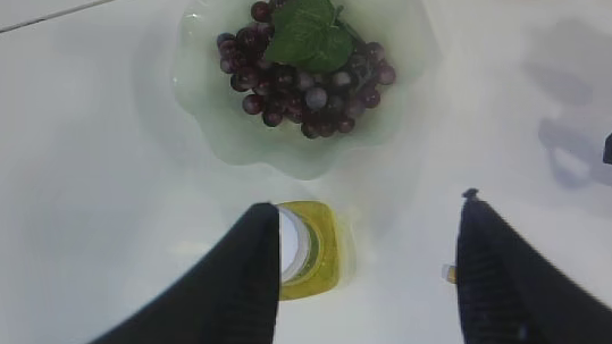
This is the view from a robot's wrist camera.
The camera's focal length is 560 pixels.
Input: Give the horizontal offset in the image from the fingertips to the bottle located at 304,248. In centimetres, please.
Output: Around 3.1 centimetres left.
Input: How far does the bottle located at 304,248 lie from the point of view of this shot? In centimetres, please.
Output: 29.9 centimetres or so.
Input: how far up or down should you move the gripper, in its own frame, to line up on the bottle located at 304,248? In centimetres, please.
Output: Moving 11.0 centimetres down aligns it.
